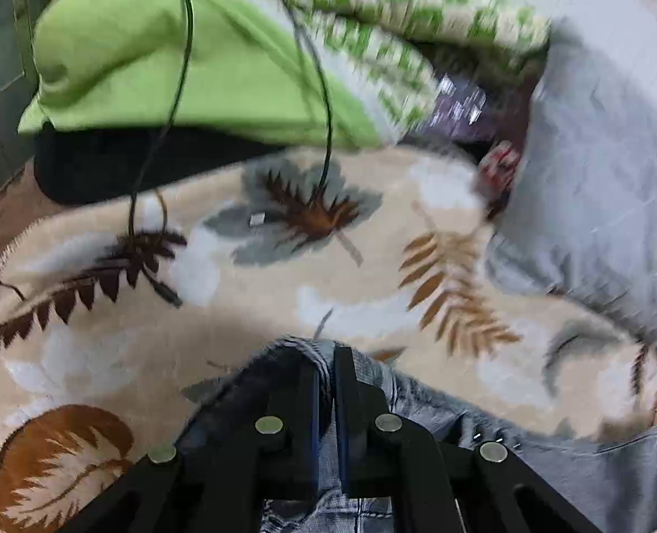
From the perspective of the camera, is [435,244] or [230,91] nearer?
[230,91]

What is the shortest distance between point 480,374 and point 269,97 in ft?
0.998

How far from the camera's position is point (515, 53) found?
34.4 centimetres

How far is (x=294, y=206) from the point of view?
316 millimetres

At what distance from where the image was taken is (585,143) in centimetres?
31.1

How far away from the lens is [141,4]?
6.87 inches

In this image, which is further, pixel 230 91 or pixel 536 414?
pixel 536 414

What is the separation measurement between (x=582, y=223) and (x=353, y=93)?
290 millimetres

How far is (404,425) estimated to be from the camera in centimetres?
7.6

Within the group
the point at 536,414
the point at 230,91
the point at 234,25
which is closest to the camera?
the point at 234,25

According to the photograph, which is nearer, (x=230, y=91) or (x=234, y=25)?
(x=234, y=25)

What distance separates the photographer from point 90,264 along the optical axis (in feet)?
0.709

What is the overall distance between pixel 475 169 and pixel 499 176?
0.045m

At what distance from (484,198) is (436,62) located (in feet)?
0.748

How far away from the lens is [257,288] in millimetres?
265

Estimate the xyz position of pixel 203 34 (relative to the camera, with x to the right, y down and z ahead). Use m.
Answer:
(-0.097, -0.184, 0.210)

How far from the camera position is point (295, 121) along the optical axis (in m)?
0.273

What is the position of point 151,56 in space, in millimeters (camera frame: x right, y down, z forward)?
(-148, -178, 218)

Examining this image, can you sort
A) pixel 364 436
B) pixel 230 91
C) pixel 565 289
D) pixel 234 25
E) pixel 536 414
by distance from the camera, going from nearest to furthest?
pixel 364 436 < pixel 234 25 < pixel 230 91 < pixel 536 414 < pixel 565 289

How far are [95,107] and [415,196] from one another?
1.126 ft

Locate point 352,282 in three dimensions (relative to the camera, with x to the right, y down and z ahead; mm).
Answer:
(20, 14, 292)

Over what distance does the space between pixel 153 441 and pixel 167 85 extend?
26.9cm

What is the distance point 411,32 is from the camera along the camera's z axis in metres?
0.305
